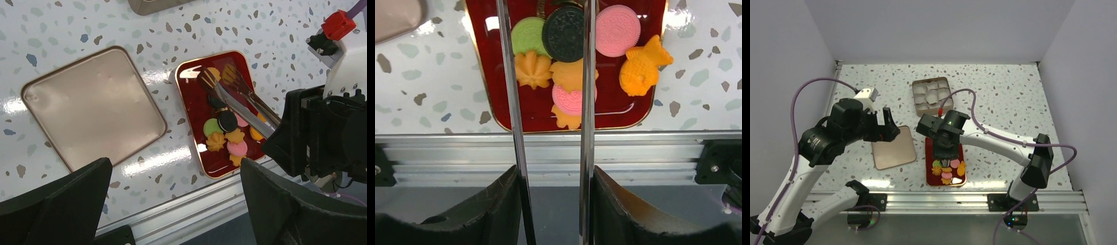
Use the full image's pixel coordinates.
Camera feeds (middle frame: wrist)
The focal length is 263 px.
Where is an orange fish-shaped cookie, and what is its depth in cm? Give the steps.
Location: (643, 63)
Edge pixels: (619, 83), (668, 52)
Apparent size = √((668 − 619)² + (83 − 52)²) = 58 px
Actual size ≈ 5.1 cm
Depth = focal length × actual size ÷ apparent size = 263 × 5.1 ÷ 58 = 23.1 cm
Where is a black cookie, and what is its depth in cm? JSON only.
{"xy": [563, 33], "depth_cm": 22.5}
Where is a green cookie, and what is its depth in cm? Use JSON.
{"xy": [531, 36], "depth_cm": 23.6}
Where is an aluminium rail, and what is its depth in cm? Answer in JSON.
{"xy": [553, 153], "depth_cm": 33.5}
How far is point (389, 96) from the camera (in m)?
0.290
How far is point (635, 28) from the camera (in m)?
0.232
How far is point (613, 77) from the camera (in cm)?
26.7
